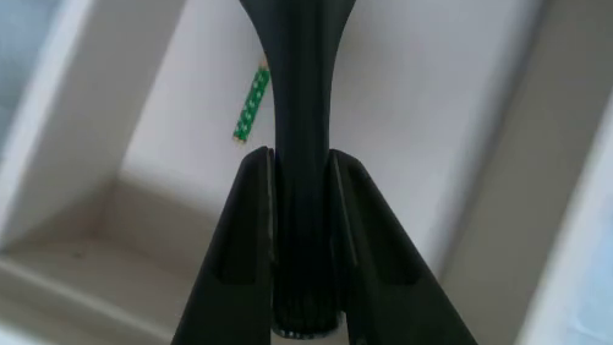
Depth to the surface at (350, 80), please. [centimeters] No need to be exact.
About 40 cm from the camera.
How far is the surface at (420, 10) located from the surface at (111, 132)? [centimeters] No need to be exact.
About 31 cm apart.
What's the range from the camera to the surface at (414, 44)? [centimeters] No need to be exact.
It's 40 cm away.
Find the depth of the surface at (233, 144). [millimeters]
About 397 mm.
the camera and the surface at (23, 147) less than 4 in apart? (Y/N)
N
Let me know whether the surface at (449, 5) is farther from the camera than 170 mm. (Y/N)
Y
